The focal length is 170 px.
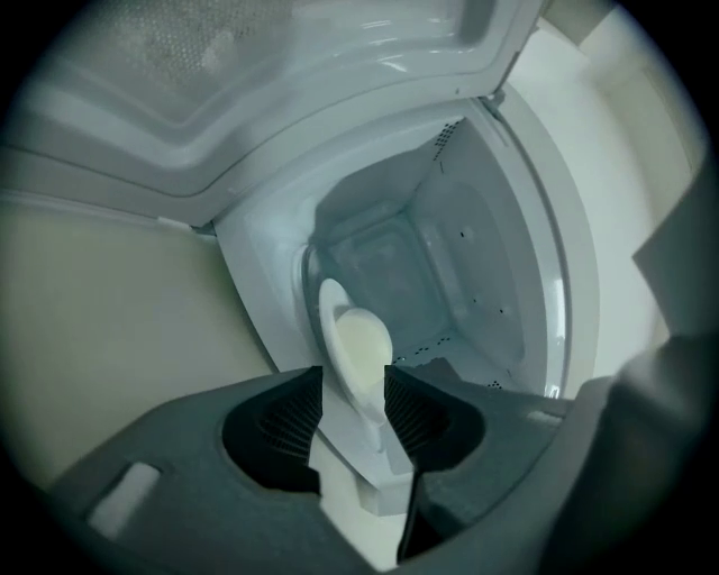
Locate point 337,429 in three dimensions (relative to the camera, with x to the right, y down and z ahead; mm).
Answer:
(-16, 122, 116)

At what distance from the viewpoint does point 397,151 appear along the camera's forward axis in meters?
0.11

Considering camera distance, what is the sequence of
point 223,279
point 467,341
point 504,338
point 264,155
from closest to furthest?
point 264,155 → point 223,279 → point 504,338 → point 467,341

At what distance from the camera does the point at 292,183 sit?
3.84 inches

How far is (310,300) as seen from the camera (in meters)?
0.15

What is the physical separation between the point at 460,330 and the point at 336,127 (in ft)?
1.22

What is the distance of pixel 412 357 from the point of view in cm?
32.3

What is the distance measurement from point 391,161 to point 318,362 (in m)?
0.18

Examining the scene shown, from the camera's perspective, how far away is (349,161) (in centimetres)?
10.0

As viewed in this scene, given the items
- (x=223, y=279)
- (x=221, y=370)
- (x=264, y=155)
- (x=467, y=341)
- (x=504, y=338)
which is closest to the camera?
(x=264, y=155)

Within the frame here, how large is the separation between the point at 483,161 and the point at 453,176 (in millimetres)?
49

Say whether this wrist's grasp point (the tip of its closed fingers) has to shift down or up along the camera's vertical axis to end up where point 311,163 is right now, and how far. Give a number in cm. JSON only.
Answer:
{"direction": "up", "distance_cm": 12.8}

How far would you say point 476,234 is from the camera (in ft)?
0.53

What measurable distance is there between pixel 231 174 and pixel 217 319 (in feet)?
0.33

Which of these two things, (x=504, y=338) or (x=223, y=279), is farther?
(x=504, y=338)

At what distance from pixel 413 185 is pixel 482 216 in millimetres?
125

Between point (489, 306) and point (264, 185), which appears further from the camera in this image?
point (489, 306)

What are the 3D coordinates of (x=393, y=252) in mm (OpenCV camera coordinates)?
(78, -67, 345)

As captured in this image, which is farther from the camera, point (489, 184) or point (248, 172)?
point (489, 184)

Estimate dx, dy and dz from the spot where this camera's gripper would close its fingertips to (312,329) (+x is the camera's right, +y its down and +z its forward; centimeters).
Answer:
(-4.2, -1.7, 2.0)

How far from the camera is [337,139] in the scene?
0.08 m

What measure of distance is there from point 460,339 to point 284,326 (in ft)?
1.08

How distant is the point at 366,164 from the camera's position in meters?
0.11

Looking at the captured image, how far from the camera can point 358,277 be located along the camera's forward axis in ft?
1.17

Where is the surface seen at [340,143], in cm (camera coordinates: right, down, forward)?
(-0.9, -8.4, 8.3)

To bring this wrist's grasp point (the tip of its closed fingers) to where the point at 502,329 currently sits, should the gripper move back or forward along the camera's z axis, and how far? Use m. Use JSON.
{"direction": "forward", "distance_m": 0.070}

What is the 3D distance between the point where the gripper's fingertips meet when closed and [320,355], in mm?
38
